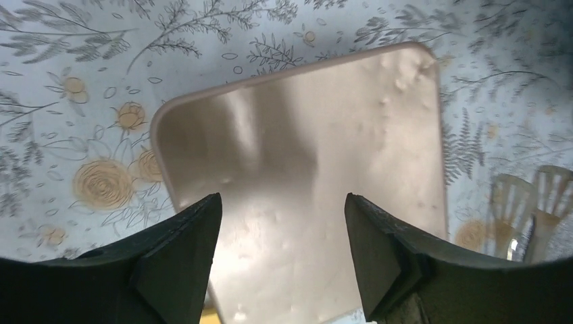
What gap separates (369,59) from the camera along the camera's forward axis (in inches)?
6.78

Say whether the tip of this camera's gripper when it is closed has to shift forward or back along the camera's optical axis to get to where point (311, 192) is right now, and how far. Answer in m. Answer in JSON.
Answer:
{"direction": "forward", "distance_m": 0.032}

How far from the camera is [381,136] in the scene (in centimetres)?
18.6

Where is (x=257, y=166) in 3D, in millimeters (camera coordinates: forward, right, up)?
(169, -17, -1)

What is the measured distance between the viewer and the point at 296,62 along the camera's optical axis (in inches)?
8.95

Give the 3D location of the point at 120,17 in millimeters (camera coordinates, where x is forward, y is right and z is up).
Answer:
(190, -110, 98)

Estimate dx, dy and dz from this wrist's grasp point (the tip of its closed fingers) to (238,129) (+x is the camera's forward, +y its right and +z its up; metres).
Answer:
(0.012, -0.025, 0.038)

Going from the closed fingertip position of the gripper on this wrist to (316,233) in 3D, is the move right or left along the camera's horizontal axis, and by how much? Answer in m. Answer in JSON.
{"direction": "right", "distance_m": 0.021}

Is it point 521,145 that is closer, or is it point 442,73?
point 442,73

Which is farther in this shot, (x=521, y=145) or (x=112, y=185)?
(x=521, y=145)

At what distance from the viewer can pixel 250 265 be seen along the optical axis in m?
0.182

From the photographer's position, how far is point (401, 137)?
19.0 centimetres

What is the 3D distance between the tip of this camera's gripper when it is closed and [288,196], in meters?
0.029

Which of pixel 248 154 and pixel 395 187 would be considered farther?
pixel 395 187

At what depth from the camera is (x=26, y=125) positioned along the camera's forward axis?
0.625 ft

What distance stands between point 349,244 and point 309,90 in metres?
0.105

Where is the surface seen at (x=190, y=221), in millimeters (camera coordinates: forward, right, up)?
(103, -34, -20)

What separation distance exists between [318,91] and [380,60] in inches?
1.70

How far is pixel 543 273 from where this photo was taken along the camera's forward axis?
41 mm

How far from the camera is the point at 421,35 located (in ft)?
0.820

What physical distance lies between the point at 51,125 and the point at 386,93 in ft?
0.731

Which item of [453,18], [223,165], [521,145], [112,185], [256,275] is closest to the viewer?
[223,165]

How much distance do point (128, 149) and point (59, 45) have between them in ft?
0.252

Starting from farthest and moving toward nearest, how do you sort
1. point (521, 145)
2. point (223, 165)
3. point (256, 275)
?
point (521, 145), point (256, 275), point (223, 165)

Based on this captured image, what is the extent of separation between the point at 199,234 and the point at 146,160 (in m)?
0.129

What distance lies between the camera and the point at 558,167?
33.0 cm

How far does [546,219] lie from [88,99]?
0.489 metres
